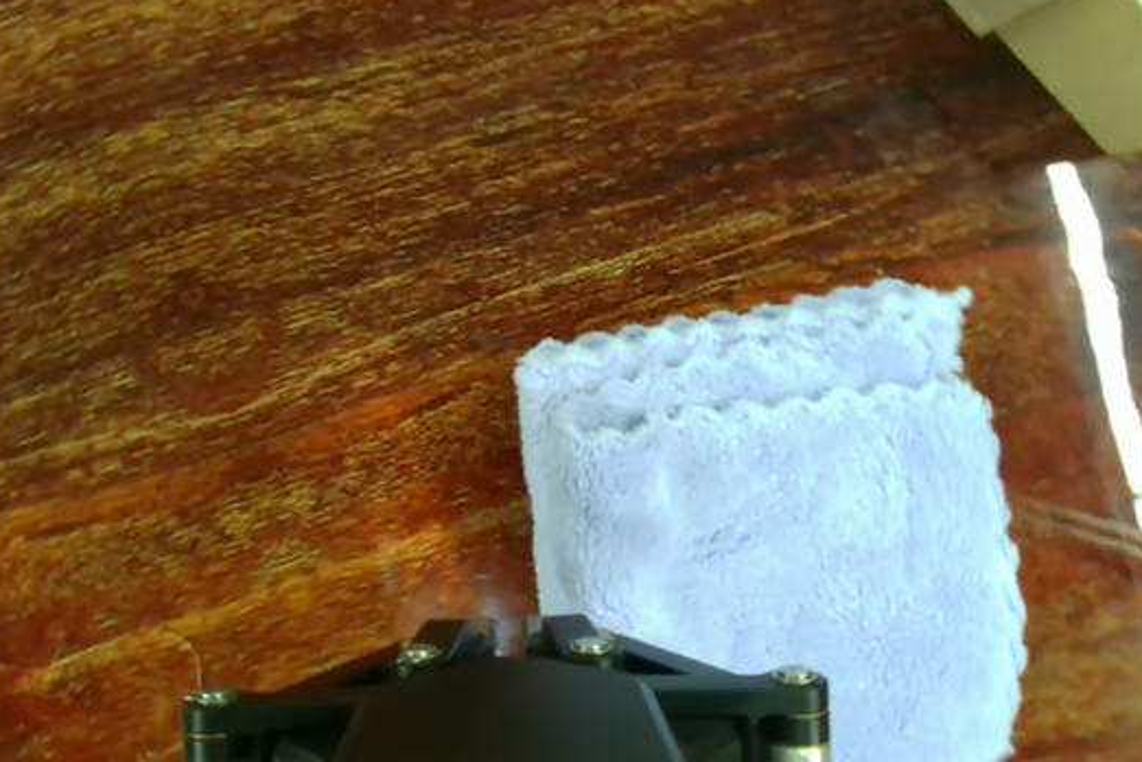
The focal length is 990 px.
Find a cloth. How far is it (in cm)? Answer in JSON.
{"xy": [762, 445], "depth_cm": 30.2}
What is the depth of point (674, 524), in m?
0.296
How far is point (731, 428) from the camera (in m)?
0.302
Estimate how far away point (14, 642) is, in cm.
32.4
